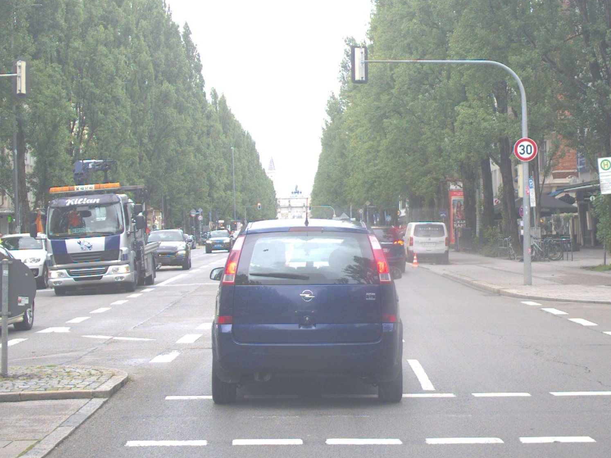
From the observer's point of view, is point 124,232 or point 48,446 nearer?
point 48,446

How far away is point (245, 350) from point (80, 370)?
392cm

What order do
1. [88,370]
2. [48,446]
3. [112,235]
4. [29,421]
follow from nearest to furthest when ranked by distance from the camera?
[48,446]
[29,421]
[88,370]
[112,235]

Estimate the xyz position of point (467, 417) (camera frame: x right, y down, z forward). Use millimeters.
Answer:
(1354, 1567, 11734)

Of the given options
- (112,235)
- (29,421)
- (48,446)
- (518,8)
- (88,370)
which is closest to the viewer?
(48,446)

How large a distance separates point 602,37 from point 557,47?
159 centimetres

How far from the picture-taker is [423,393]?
13.3m

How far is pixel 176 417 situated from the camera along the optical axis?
11.7 meters

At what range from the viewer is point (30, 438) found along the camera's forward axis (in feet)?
34.8

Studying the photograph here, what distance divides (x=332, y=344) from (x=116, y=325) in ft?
44.7

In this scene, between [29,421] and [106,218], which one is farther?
[106,218]

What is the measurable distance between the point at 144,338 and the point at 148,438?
10.2 metres

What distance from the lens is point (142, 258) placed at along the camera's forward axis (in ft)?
120

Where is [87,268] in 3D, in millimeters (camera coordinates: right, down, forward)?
(-5647, 1021, 36479)

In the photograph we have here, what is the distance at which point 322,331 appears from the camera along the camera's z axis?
11.4 m

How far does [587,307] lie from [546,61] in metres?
17.1

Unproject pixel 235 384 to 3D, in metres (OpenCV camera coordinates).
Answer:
(-0.58, 1.28, 11.66)

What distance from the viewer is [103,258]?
36.5m

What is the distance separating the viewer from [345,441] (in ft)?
34.3

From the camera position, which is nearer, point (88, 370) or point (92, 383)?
point (92, 383)

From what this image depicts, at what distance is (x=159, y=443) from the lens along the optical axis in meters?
10.4

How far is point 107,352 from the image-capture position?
59.8ft

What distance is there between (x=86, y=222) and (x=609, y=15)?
58.4 feet
